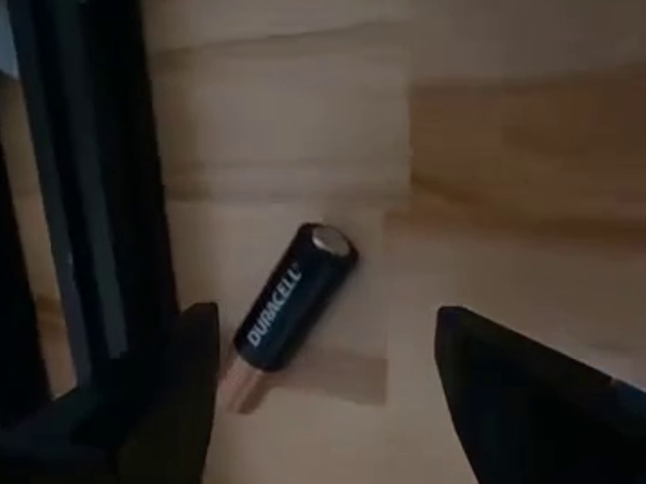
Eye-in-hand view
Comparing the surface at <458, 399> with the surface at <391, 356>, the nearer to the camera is the surface at <458, 399>.
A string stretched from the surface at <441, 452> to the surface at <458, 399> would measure 3.7 cm.
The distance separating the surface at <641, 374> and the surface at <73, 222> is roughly 11.7 cm.
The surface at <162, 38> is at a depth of 12.6 cm.
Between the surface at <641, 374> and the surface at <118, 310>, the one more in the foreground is the surface at <641, 374>.
